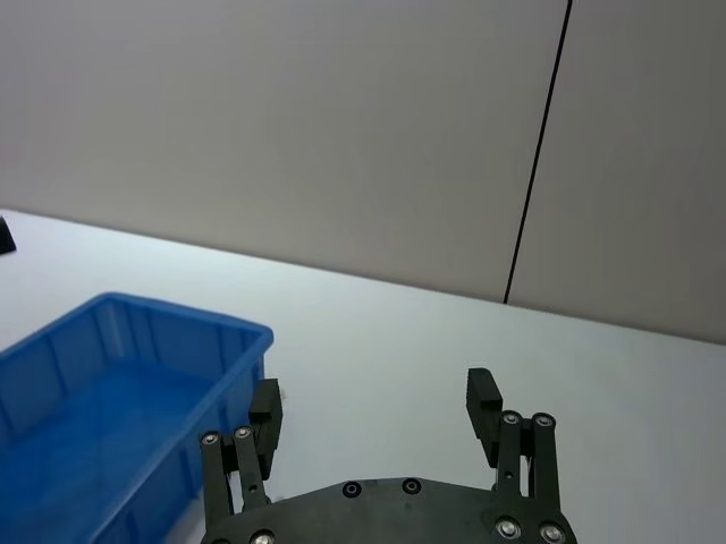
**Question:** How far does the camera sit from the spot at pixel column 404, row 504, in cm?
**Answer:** 9.9 cm

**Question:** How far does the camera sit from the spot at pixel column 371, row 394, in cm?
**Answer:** 40.7 cm

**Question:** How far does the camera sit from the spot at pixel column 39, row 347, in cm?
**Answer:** 34.7 cm

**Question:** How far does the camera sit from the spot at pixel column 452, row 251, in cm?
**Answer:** 56.1 cm

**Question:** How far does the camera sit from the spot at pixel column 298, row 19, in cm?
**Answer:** 50.3 cm

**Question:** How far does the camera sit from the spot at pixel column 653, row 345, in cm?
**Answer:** 49.3 cm

